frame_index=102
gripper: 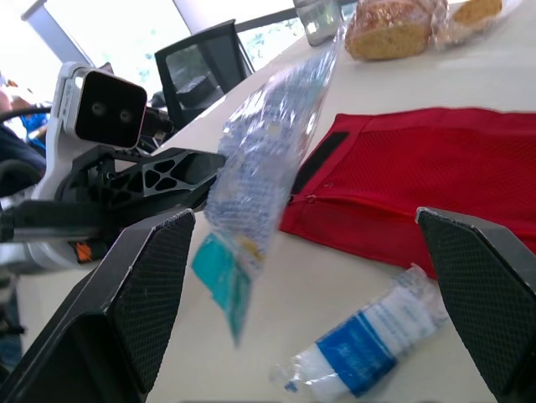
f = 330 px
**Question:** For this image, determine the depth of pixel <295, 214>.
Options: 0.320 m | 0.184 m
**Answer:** 0.320 m

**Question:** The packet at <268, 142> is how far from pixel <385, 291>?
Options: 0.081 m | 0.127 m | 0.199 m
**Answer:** 0.127 m

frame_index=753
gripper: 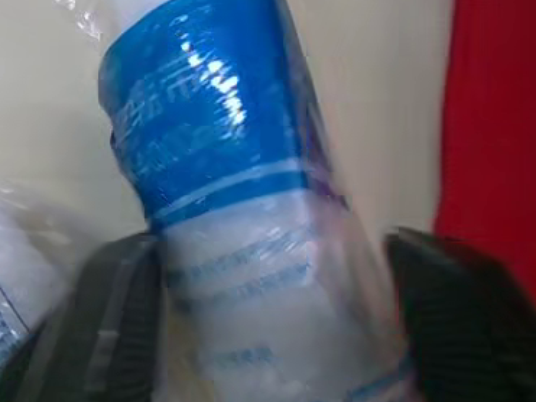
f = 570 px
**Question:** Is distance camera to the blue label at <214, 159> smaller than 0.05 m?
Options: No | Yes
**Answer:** No

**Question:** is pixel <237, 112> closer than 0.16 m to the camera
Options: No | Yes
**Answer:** Yes

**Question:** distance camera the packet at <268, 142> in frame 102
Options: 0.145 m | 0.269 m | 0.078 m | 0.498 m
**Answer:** 0.145 m

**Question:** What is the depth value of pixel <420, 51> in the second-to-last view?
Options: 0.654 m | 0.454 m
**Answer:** 0.454 m

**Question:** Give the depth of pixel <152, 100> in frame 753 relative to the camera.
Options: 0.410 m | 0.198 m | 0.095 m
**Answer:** 0.095 m

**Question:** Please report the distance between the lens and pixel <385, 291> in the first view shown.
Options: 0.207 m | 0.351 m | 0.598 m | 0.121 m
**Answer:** 0.207 m

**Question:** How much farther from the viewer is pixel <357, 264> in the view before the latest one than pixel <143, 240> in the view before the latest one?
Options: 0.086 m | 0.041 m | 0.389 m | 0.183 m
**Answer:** 0.183 m

